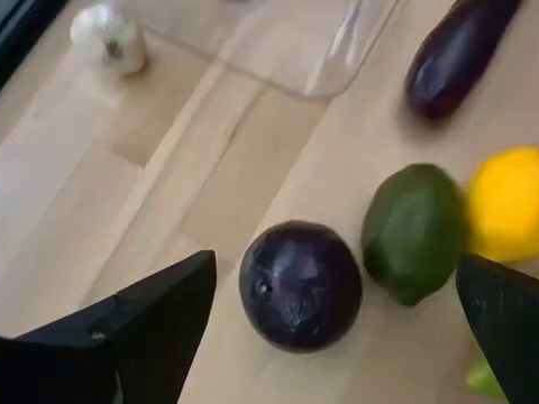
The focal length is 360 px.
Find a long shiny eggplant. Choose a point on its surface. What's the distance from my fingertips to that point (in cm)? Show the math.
Where the fingertips would meet: pixel (326, 269), depth ≈ 11.0 cm
Long shiny eggplant: pixel (456, 55), depth ≈ 21.2 cm
Ahead = object depth - fingertip depth = 21.2 - 11.0 = 10.2 cm
Right of the fingertips ≈ 8.6 cm
Down from the fingertips ≈ -10.7 cm
Straight-line distance = √(ahead² + right² + down²) = √(10.2² + 8.6² + (-10.7)²) = 17.1 cm
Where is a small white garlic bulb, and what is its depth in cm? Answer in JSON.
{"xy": [110, 36], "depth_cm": 24.0}
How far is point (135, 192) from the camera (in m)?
0.25
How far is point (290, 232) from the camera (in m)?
0.19
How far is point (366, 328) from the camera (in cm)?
21.6
